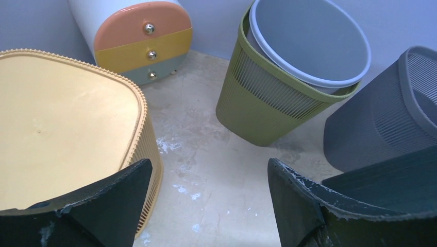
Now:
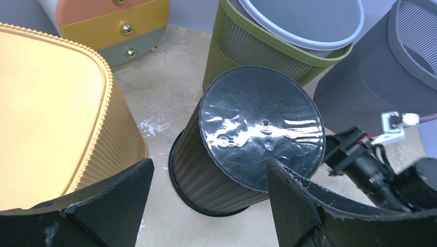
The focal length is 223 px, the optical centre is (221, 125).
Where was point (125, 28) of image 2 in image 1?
[151, 54]
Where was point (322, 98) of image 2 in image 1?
[331, 128]
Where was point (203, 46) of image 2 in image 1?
[219, 72]
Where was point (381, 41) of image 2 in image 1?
[388, 80]
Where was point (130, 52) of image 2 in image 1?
[152, 75]
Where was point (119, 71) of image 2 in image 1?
hidden
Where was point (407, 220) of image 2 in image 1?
on the gripper
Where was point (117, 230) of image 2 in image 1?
on the gripper
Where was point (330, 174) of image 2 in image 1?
hidden
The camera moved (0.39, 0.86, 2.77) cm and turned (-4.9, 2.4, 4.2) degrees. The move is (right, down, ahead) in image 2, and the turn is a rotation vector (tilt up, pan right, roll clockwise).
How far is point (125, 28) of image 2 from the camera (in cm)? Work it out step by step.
Match in image 1: (151, 54)
Lens distortion: small
With the camera's turn undone = (151, 54) rotated by (4.9, -2.4, -4.2) degrees = (132, 37)
Shift in y = 37 − 28 = 9 px, too small to triangulate
Depth by eye ≈ 45.8 cm
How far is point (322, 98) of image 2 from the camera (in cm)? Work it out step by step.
Match in image 1: (331, 128)
Lens distortion: small
With the camera's turn undone = (331, 128) rotated by (4.9, -2.4, -4.2) degrees = (319, 101)
Shift in x = 319 − 322 = -3 px, too small to triangulate
Depth by eye ≈ 65.2 cm
